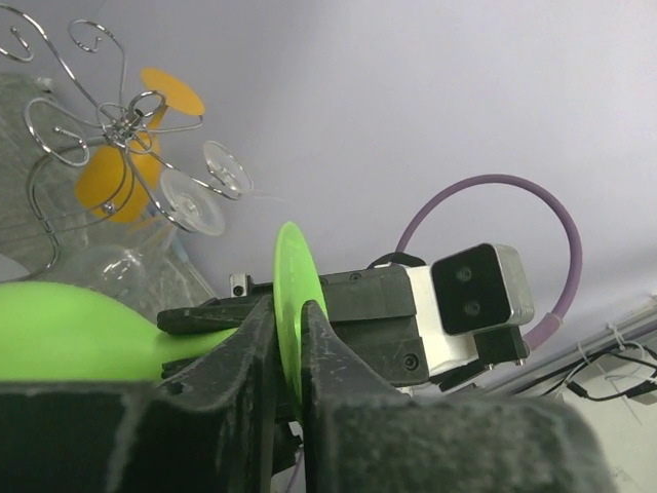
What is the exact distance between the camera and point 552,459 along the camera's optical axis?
1.23 inches

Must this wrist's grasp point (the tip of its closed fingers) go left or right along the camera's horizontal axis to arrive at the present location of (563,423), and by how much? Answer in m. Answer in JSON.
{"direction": "right", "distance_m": 0.030}

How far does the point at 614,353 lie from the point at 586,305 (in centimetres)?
8.3

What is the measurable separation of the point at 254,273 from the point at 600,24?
69.3 centimetres

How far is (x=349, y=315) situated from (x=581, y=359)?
683 millimetres

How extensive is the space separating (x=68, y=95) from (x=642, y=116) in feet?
3.318

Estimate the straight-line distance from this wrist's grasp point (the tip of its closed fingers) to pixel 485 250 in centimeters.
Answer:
12.4

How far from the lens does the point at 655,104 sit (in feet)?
2.136

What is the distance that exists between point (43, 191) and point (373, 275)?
66.2 cm

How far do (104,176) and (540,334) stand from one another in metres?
0.456

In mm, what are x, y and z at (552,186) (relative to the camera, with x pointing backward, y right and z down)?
(-711, 353, -95)

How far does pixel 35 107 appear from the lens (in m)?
0.774

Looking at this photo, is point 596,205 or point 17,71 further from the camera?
point 17,71

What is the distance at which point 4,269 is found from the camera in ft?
1.758

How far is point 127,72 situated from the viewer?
0.824 meters

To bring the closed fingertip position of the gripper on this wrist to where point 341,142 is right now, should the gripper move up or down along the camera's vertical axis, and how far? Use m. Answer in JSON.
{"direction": "up", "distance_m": 0.198}

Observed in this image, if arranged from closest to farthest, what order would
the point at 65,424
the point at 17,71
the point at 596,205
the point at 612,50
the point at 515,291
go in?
the point at 65,424
the point at 515,291
the point at 612,50
the point at 596,205
the point at 17,71

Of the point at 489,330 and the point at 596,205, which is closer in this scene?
the point at 489,330

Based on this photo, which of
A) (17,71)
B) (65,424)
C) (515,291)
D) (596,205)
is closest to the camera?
(65,424)

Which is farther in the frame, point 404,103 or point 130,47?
point 130,47

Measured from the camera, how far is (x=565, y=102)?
676 mm

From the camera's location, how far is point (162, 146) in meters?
0.851

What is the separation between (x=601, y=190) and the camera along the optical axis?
2.286 ft

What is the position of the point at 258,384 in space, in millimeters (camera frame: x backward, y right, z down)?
(-75, -12, 24)

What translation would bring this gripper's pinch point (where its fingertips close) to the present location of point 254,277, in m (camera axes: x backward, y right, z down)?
(-0.734, -0.138, 0.044)

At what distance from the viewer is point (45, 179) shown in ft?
2.291

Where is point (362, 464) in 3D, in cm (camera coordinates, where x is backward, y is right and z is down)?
(-3.1, 0.2, 1.5)
